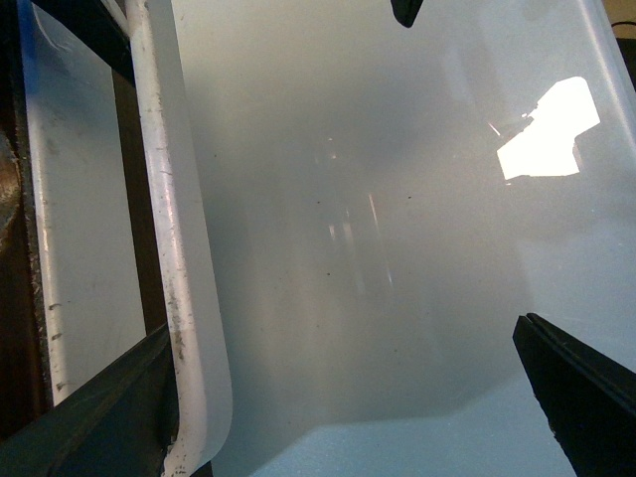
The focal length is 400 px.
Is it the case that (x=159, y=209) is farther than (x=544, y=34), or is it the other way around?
(x=544, y=34)

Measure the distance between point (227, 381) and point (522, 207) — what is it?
20.5 centimetres

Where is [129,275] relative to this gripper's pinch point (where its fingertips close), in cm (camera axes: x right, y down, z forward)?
(-6.1, -1.3, 0.8)

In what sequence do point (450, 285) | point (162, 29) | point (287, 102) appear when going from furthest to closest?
point (287, 102)
point (450, 285)
point (162, 29)

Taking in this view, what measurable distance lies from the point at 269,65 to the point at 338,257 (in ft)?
0.493

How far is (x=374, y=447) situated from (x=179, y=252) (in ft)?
0.683

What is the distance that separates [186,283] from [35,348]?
4.1 cm

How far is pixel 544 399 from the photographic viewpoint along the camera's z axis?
0.297 ft

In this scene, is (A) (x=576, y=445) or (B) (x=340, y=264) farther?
(B) (x=340, y=264)

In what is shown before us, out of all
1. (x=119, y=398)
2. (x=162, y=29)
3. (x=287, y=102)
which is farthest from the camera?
(x=287, y=102)

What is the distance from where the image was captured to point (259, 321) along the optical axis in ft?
0.882

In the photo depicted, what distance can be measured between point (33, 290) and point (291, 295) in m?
0.180

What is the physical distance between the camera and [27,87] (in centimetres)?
9.8

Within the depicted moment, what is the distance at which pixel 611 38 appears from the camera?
225 millimetres

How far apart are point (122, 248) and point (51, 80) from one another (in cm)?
4.8

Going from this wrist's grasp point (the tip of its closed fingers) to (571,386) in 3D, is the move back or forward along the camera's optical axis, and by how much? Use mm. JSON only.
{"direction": "back", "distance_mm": 20}

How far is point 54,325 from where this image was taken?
0.289 ft

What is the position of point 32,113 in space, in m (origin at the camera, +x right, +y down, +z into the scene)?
(-0.070, -0.032, 0.097)

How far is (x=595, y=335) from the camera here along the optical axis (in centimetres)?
21.2

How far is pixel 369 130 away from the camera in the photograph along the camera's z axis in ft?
0.865

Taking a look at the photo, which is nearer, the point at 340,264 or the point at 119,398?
the point at 119,398

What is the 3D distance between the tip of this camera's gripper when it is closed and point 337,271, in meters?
0.154

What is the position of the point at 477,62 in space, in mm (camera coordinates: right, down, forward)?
(100, -114, 247)

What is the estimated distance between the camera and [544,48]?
236mm

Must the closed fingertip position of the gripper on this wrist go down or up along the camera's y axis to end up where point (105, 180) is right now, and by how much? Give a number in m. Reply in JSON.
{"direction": "up", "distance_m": 0.039}

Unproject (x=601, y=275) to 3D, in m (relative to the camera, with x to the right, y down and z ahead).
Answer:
(0.155, 0.017, 0.214)

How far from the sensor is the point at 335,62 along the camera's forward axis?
275 mm
